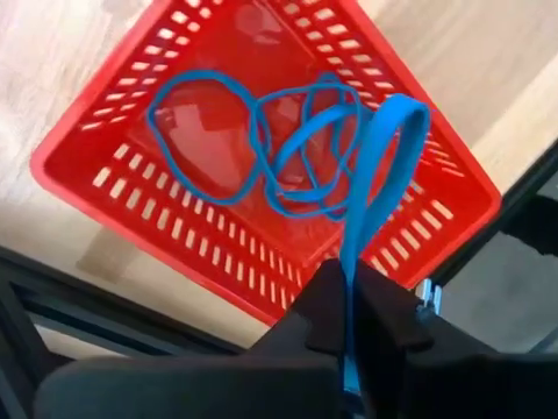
1. Estimate how far from the lens the spot at pixel column 476, row 64 is.
Approx. 18.9 cm
2. Tell me the distance from the viewpoint to the spot at pixel column 450, row 43.
Approx. 18.2 cm
3. Estimate how far the spot at pixel column 223, row 27 lies from the spot at pixel column 148, row 169 in the physical scene.
Approx. 7.0 cm
4. Depth to the spot at pixel column 148, row 169, please.
Approx. 17.5 cm
5. Is the spot at pixel column 29, row 205 nearer the camera than the spot at pixel column 223, row 27, or is it the reverse?
The spot at pixel column 223, row 27
